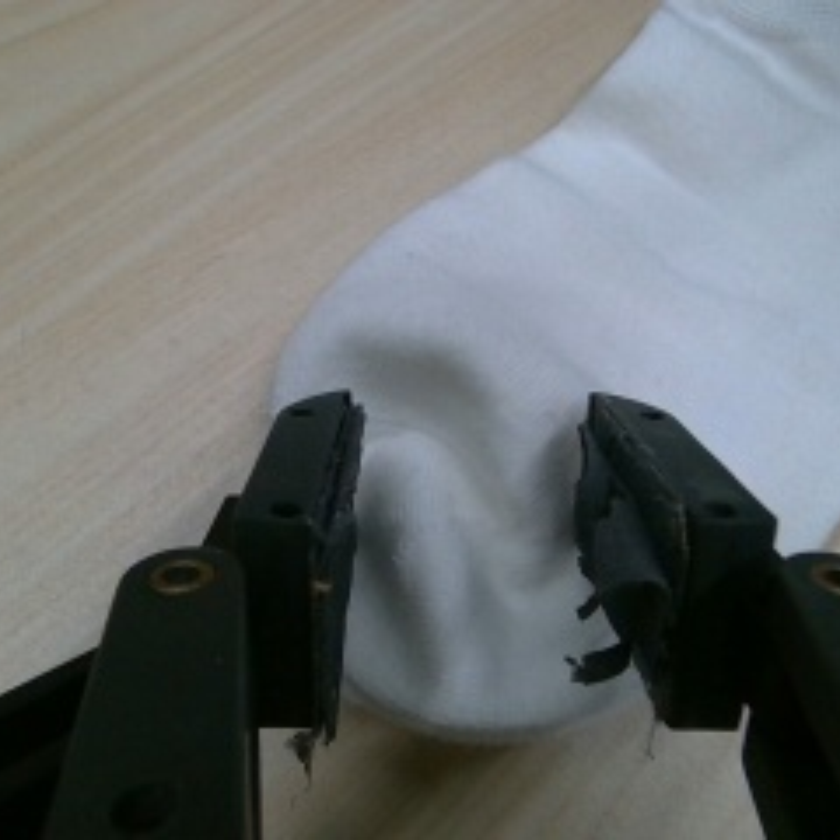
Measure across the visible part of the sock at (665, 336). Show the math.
True span ≈ 8.2 cm
Endpoints: (516, 154), (827, 533)
Apparent span = √((827 - 516)² + (533 - 154)²) = 490 px
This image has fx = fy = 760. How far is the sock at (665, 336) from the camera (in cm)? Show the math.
Depth = focal length × true span / apparent span = 760 × 8.2 / 490 = 12.7 cm
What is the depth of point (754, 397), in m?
0.115
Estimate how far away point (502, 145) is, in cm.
15.3
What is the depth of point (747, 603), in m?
0.070
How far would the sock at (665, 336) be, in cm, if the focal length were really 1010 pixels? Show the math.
Depth = focal length × true span / apparent span = 1010 × 8.2 / 490 = 16.9 cm
